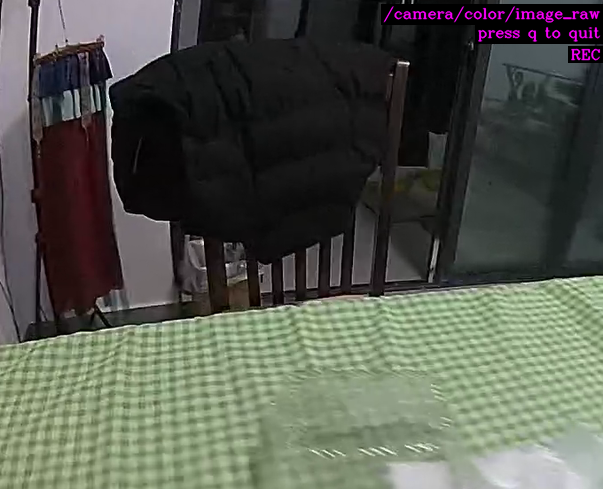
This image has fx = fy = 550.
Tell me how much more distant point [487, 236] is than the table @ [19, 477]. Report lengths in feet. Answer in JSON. {"answer_ft": 6.1}
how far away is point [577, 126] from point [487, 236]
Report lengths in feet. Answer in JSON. {"answer_ft": 2.1}
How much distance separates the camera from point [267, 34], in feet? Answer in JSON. {"answer_ft": 10.6}
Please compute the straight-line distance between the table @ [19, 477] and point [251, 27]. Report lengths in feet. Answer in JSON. {"answer_ft": 10.6}
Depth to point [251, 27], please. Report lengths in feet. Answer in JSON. {"answer_ft": 10.4}
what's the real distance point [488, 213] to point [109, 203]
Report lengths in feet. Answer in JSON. {"answer_ft": 4.8}
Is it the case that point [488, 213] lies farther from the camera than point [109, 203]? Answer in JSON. {"answer": true}
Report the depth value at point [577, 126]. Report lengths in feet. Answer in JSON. {"answer_ft": 6.8}
